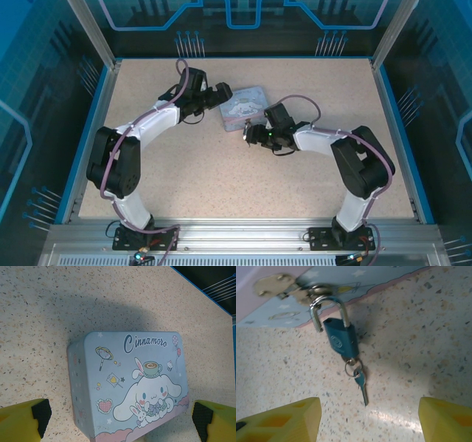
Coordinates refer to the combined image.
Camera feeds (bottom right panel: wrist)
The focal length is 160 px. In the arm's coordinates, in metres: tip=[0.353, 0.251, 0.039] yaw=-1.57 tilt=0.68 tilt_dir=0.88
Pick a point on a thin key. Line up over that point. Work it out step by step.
Thin key: at (362, 386)
Going straight down, the gripper lands at: (389, 391)
Gap right in the image ≈ -0.021 m
Gap up in the image ≈ 0.002 m
Image right, in the arm's axes = (cos(yaw), sin(yaw)) = (cos(-1.57), sin(-1.57)) = (0.001, -1.000)
Image up, in the arm's axes = (-sin(yaw), cos(yaw)) = (1.000, 0.001)
Move = gap right × image right + gap up × image up = -0.021 × (0.001, -1.000) + 0.002 × (1.000, 0.001) = (0.002, 0.021) m
Target = tip + move = (0.353, 0.251) + (0.002, 0.021) = (0.355, 0.272) m
Distance to move = √(0.002² + 0.021²) = 0.021 m
Lined up before moving (within 0.02 m)? 0.021 ≥ 0.02, so no
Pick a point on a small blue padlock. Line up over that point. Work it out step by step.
Small blue padlock: at (340, 339)
Going straight down, the gripper lands at: (389, 391)
Gap right in the image ≈ -0.023 m
Gap up in the image ≈ 0.039 m
Image right, in the arm's axes = (cos(yaw), sin(yaw)) = (cos(-1.57), sin(-1.57)) = (0.001, -1.000)
Image up, in the arm's axes = (-sin(yaw), cos(yaw)) = (1.000, 0.001)
Move = gap right × image right + gap up × image up = -0.023 × (0.001, -1.000) + 0.039 × (1.000, 0.001) = (0.039, 0.023) m
Target = tip + move = (0.353, 0.251) + (0.039, 0.023) = (0.392, 0.274) m
Distance to move = √(0.039² + 0.023²) = 0.045 m
Lined up before moving (within 0.02 m)? 0.045 ≥ 0.02, so no
